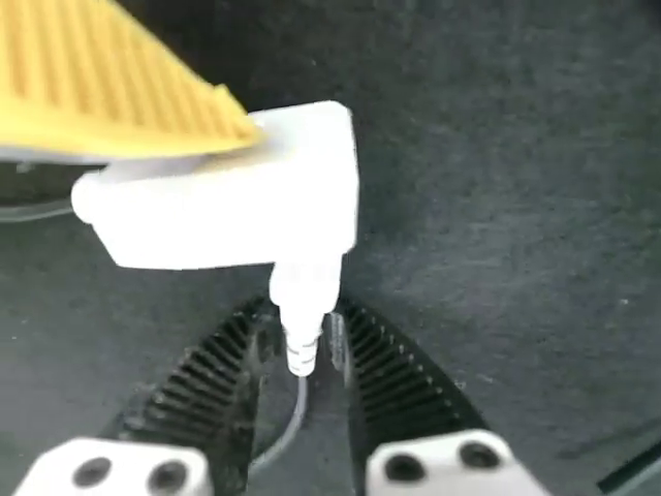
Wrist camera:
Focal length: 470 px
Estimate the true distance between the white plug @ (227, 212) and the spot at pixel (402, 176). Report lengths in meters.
0.047 metres
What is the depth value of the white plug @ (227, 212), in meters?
Maybe 0.084 metres.
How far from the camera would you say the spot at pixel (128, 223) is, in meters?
Somewhere near 0.086 metres.
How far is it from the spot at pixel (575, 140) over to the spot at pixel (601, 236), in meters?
My estimate is 0.026 metres.
